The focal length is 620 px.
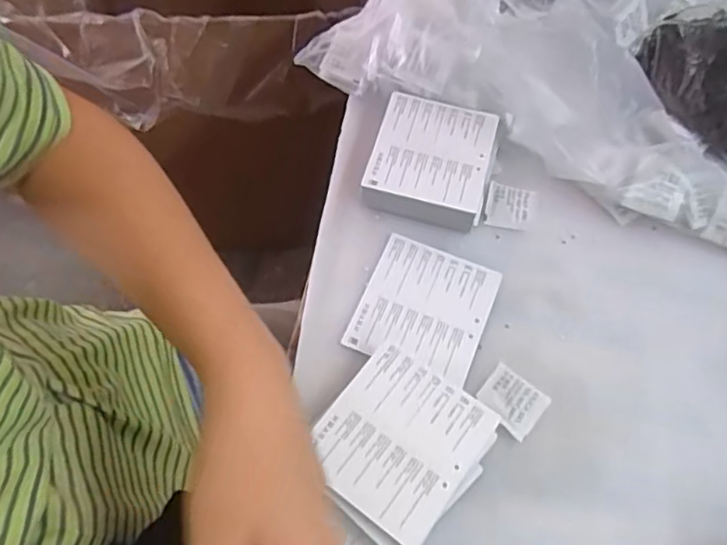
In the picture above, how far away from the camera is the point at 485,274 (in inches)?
18.35

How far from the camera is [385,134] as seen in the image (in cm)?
50.0

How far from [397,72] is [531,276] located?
0.657 ft

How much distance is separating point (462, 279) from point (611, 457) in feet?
0.514

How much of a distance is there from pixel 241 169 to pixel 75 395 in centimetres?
69.0

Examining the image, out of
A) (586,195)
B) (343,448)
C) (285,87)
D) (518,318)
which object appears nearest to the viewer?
(343,448)

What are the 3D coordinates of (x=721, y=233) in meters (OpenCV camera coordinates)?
(0.277, -0.030, 0.479)

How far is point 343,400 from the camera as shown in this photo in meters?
0.393

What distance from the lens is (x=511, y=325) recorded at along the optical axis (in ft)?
1.475

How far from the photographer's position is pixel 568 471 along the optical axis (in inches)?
15.96

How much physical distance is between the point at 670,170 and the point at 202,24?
627mm

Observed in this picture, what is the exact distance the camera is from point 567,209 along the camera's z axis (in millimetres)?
500

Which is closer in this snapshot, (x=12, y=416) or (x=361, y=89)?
(x=12, y=416)

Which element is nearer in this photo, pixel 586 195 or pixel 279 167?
pixel 586 195

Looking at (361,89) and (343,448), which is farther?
(361,89)

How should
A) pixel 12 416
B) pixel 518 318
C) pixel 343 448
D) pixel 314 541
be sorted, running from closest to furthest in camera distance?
pixel 314 541
pixel 12 416
pixel 343 448
pixel 518 318

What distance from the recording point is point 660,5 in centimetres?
54.0

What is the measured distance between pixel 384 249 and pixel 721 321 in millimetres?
254

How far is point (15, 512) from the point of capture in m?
0.282

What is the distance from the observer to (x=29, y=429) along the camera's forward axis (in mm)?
292

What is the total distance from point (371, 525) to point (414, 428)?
0.208 ft

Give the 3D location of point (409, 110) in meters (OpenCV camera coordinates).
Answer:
(0.038, -0.133, 0.508)

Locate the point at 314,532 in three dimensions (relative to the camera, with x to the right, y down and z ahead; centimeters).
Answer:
(-2.0, 10.4, 24.8)
